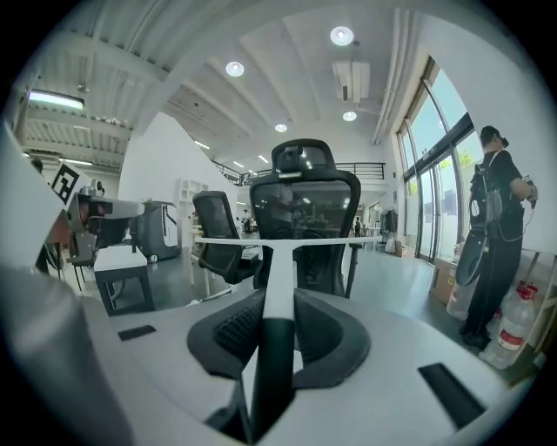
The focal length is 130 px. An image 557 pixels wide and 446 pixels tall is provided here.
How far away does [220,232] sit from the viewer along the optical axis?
893mm

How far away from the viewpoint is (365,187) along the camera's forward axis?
4824 millimetres

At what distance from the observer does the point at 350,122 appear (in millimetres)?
4438

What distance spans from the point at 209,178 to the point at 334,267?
4844 millimetres

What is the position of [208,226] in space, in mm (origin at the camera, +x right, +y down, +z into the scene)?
(-578, 17, 979)

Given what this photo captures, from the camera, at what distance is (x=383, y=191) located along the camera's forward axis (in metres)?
4.542

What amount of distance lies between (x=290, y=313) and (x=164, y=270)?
2.390m

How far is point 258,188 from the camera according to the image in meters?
0.633

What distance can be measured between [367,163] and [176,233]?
691.4 centimetres

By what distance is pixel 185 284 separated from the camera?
4.398 feet

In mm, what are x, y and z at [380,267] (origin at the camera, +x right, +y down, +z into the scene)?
(2177, 933, 2360)

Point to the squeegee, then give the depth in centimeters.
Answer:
[278,271], 11.0 centimeters

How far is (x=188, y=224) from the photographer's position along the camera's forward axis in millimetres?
3363

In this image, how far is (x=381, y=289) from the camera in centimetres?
149.0

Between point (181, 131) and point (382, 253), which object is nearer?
point (181, 131)

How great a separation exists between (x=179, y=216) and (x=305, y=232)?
384.0 cm

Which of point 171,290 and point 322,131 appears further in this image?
point 322,131

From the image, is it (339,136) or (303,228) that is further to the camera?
(339,136)
